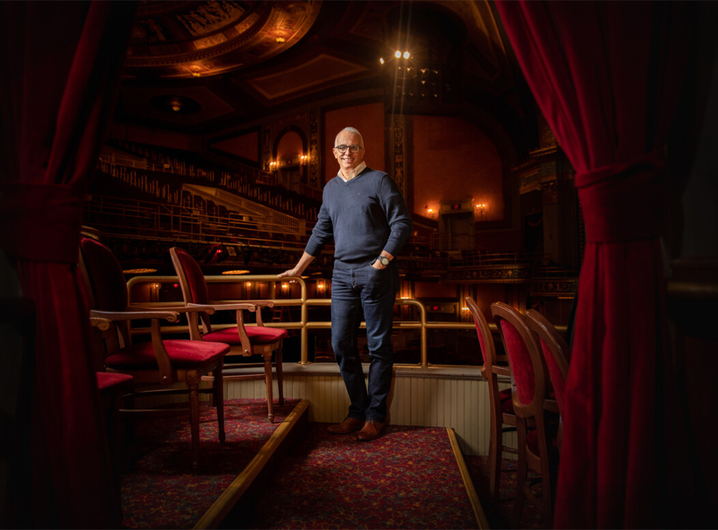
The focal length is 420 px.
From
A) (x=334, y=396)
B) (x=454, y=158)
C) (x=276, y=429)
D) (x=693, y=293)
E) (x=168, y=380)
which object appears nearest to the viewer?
(x=693, y=293)

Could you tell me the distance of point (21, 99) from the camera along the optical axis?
997mm

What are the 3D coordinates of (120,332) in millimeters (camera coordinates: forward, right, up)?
(1827, -1045, -296)

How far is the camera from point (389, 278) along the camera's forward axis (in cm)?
203

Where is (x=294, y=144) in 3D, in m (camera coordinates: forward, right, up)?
(13.15, -2.03, 3.79)

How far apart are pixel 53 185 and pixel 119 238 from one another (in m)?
6.21

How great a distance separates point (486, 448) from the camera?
7.63ft

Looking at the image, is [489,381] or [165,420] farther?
[165,420]

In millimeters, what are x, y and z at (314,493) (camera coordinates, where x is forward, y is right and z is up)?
(1591, -168, -872)

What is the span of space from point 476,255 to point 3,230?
10935 mm

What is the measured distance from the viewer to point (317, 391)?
254 centimetres

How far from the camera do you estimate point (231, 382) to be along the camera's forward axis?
8.78 feet

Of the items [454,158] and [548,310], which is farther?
[454,158]

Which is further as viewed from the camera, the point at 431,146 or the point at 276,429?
the point at 431,146

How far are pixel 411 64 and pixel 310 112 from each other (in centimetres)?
451

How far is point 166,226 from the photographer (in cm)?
805

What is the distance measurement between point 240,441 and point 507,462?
1441mm

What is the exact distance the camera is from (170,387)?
8.77 ft

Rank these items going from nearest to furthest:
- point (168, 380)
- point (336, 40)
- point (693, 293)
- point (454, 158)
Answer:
point (693, 293) < point (168, 380) < point (336, 40) < point (454, 158)

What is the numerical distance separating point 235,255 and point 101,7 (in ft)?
22.5

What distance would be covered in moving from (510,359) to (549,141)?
987 centimetres

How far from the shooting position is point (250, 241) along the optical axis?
9.05 m

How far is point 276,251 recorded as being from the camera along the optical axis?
8516 mm
